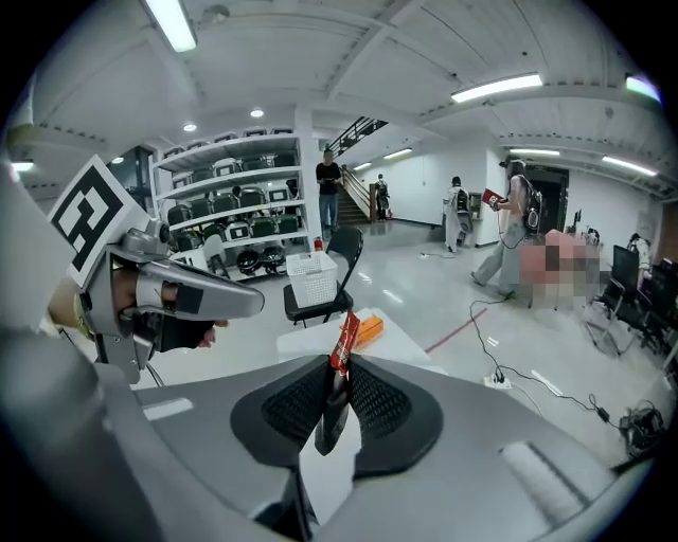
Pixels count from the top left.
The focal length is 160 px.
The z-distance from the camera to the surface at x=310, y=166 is 204 cm.
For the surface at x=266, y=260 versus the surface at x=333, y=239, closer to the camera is the surface at x=333, y=239.
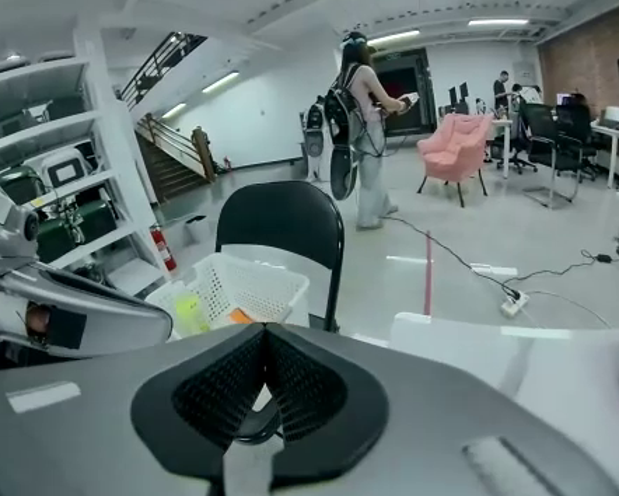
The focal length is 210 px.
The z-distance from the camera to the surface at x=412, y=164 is 336 cm.
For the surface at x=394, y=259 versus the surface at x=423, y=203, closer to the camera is the surface at x=394, y=259.
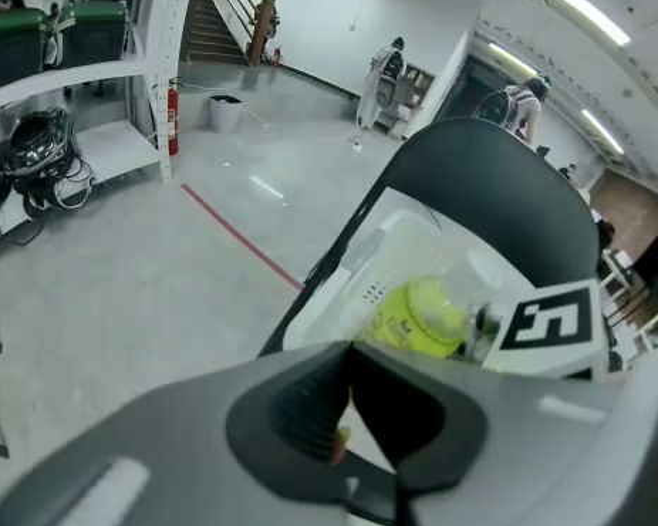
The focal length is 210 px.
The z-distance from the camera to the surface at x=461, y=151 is 27 cm.
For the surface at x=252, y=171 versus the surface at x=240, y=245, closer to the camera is the surface at x=240, y=245.
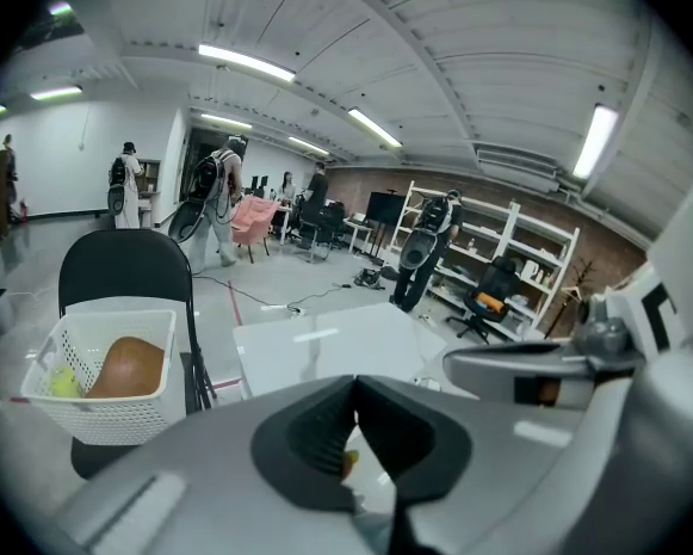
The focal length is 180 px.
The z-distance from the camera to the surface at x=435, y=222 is 172 cm.
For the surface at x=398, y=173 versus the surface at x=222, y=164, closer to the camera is the surface at x=222, y=164.
